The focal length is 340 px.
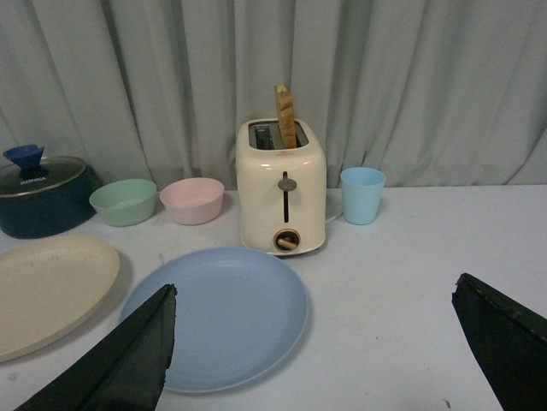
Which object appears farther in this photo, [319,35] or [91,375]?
[319,35]

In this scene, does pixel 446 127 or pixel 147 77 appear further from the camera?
pixel 446 127

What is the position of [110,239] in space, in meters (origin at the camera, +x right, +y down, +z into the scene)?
(-0.282, 0.051, 0.586)

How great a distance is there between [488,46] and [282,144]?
0.384 meters

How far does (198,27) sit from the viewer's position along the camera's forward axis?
0.528m

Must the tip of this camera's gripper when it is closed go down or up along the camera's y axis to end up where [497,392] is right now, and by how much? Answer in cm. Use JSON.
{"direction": "down", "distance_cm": 2.3}

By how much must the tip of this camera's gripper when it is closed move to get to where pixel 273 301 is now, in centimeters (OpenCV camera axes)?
(-0.9, 9.8, 34.4)

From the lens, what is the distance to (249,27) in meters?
0.535

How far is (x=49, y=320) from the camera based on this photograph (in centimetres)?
42.5

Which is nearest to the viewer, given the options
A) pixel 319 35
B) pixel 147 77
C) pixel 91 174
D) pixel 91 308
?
pixel 91 308

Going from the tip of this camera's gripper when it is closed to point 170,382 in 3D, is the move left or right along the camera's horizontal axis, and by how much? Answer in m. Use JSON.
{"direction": "left", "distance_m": 0.113}

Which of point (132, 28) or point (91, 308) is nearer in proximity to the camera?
point (91, 308)

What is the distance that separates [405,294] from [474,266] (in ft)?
0.440

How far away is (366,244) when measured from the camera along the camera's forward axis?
21.92 inches

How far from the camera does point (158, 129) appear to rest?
0.643m

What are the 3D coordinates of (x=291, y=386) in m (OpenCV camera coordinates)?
(0.018, 0.182, 0.348)

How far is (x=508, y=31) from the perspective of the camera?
545 mm

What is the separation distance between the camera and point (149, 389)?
0.270 ft

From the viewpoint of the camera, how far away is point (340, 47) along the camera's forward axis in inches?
21.96

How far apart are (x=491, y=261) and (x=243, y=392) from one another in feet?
1.361

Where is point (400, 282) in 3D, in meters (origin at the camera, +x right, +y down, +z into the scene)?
(0.179, 0.102, 0.480)

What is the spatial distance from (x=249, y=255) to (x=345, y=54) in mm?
372

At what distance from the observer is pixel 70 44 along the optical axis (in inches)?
21.23

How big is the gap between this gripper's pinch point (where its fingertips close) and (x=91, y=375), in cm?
5.6

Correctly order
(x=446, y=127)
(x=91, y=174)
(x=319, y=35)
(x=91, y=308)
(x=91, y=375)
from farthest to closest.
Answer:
(x=91, y=174) > (x=446, y=127) > (x=319, y=35) > (x=91, y=308) > (x=91, y=375)

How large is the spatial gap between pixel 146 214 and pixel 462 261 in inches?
21.32

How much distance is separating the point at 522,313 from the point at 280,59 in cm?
57.0
